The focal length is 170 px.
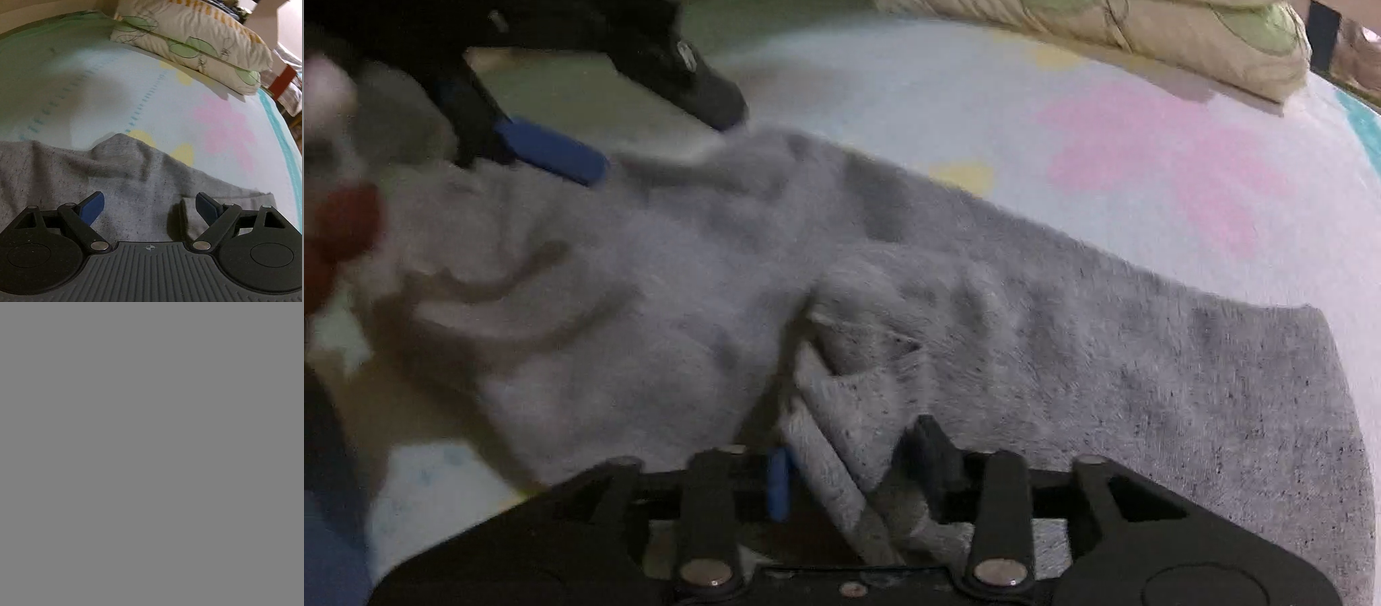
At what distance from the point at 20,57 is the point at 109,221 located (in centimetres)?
49.4

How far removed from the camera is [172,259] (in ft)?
0.18

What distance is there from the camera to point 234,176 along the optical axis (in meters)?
0.35

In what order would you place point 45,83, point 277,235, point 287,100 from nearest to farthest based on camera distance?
1. point 277,235
2. point 45,83
3. point 287,100

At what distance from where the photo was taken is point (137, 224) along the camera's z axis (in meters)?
0.21

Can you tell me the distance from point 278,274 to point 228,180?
31.6cm

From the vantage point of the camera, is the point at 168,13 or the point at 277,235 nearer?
the point at 277,235

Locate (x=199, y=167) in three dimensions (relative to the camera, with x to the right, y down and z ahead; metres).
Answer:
(0.090, 0.031, 0.320)

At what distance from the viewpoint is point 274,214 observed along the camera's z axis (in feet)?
0.25

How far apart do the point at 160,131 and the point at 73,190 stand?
206 mm

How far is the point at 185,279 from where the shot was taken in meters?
0.04

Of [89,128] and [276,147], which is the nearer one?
[89,128]

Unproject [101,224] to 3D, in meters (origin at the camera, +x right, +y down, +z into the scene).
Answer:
(-0.058, 0.085, 0.188)

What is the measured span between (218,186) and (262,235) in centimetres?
24.9

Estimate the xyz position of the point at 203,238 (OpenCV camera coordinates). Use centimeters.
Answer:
(2.3, 3.7, 6.6)

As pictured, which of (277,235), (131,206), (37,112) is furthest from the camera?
(37,112)

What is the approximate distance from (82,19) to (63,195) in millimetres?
900

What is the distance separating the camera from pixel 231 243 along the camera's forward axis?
6.0 centimetres

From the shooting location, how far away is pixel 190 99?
47.6cm

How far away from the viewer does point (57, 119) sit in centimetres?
26.7

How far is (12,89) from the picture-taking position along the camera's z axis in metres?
0.27

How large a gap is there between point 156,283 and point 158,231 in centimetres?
18.3

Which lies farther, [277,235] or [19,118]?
[19,118]
